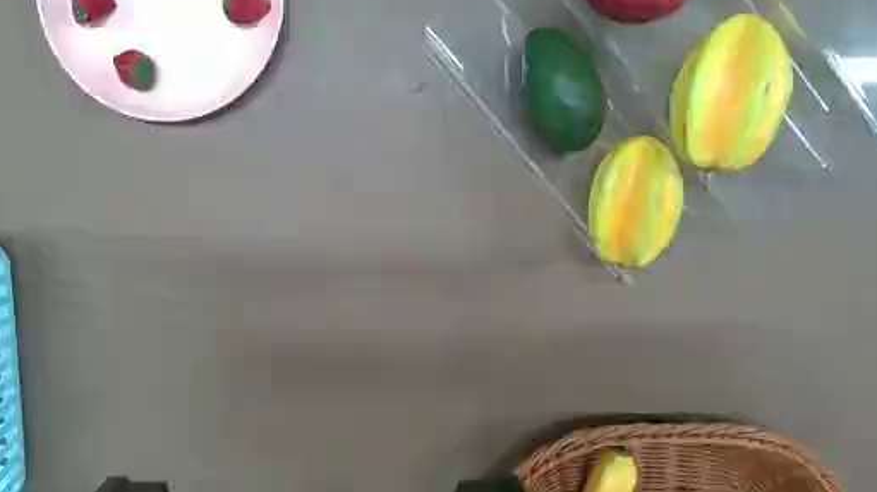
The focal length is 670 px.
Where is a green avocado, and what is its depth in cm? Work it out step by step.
Pixel: (562, 86)
Edge pixels: (541, 28), (581, 147)
Size in pixels = √((581 - 541)² + (147 - 28)²) = 126 px
True size ≈ 9.4 cm
Distance from the camera = focal length × true size / size in pixels = 670 × 9.4 / 126 = 50.0 cm
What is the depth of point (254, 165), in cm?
58.2
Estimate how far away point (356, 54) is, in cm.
56.3
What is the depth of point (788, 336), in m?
0.626
